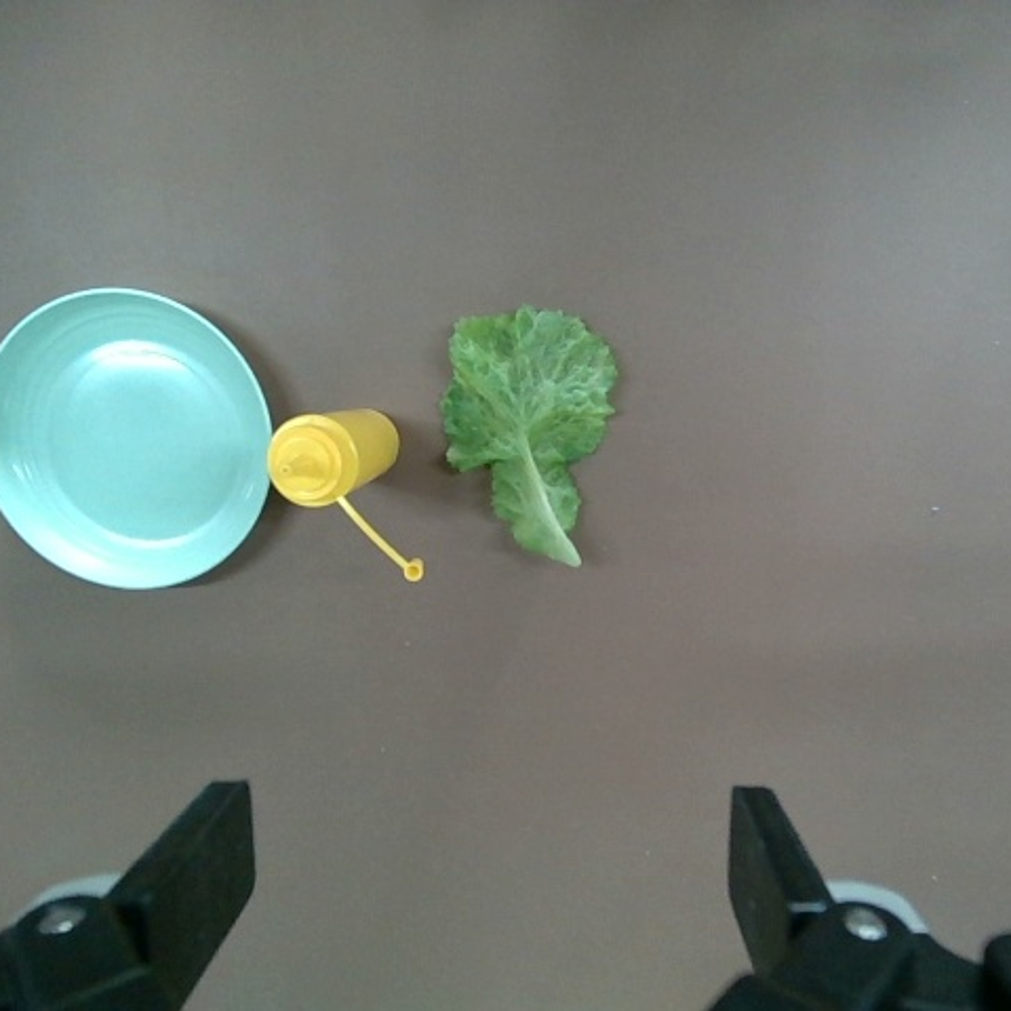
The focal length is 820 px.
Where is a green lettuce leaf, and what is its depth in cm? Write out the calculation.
Location: (531, 411)
Edges: (508, 528), (542, 309)
Apparent size = √((542 - 508)² + (528 - 309)²) = 222 px
True size ≈ 14.5 cm
Distance from the camera = focal length · true size / apparent size = 820 · 14.5 / 222 = 53.6 cm
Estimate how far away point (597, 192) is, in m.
0.528
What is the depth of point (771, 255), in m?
0.533
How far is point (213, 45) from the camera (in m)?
0.517
